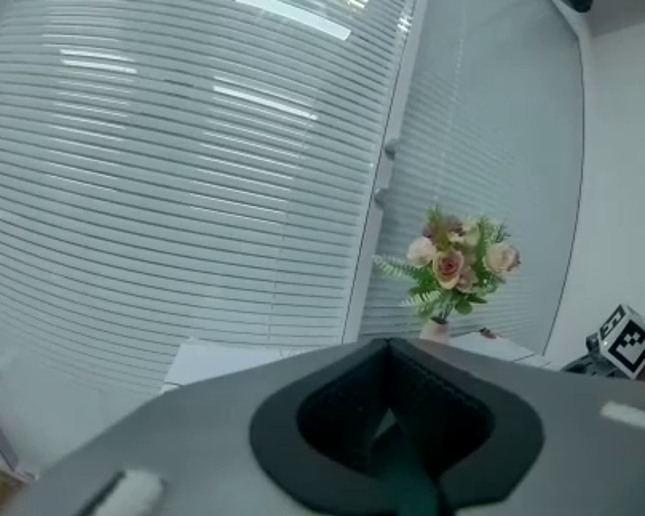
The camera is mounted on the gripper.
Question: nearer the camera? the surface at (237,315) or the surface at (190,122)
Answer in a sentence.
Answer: The surface at (190,122) is closest.

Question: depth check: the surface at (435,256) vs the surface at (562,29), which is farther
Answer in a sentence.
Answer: The surface at (562,29) is the farther one.

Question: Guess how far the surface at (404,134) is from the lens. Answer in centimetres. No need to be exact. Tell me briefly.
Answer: Somewhere near 47 centimeters.

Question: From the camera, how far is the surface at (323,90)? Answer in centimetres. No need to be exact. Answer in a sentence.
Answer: The depth is 42 centimeters.

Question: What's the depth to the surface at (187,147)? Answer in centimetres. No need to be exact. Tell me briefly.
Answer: Maybe 40 centimeters.

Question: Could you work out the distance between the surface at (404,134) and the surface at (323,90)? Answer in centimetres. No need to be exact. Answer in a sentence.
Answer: It comes to 20 centimeters.

